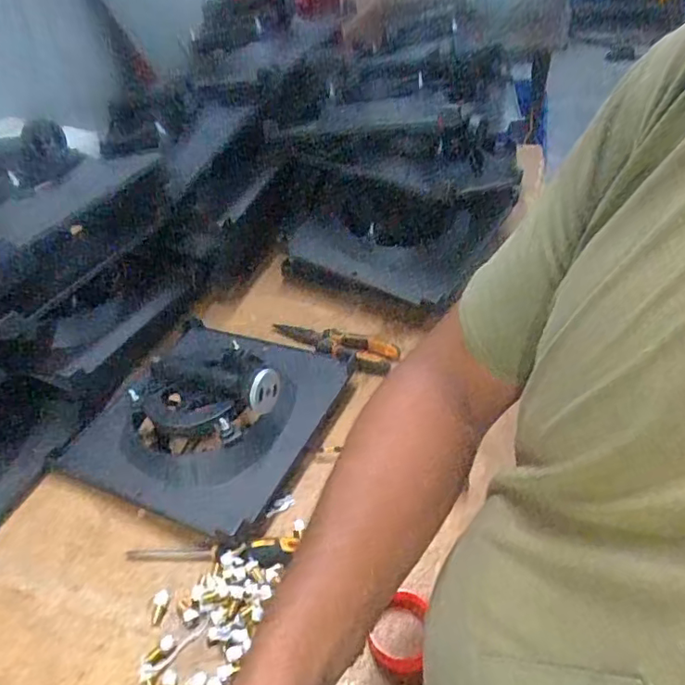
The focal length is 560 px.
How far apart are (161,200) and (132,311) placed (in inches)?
6.58

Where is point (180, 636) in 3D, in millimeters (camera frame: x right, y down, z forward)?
(-159, 288, 545)

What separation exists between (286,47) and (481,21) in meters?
0.33

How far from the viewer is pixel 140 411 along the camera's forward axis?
71.3cm

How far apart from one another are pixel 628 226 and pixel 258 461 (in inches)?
20.13

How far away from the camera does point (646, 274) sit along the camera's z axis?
0.22m

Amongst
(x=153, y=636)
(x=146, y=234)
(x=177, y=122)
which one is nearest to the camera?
(x=153, y=636)

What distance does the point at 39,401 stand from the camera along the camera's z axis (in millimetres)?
691

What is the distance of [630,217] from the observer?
0.24 m

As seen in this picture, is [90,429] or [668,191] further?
[90,429]

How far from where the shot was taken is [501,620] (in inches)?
11.20

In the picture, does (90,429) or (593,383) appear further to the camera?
(90,429)

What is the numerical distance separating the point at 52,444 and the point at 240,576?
0.32 meters

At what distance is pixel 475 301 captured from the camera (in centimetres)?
35.2

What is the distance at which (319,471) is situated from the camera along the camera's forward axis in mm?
686

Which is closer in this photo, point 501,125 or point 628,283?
point 628,283

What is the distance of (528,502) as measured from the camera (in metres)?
0.29

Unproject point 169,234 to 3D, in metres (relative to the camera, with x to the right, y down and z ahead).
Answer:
(-0.262, -0.164, 0.839)

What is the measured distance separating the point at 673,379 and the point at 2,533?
0.70 meters

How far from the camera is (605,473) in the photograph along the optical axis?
0.23 m

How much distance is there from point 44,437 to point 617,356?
692 millimetres

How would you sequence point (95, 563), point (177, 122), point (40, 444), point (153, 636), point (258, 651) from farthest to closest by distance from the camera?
point (177, 122) → point (40, 444) → point (95, 563) → point (153, 636) → point (258, 651)

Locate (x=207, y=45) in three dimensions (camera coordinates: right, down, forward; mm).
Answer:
(-206, -451, 846)
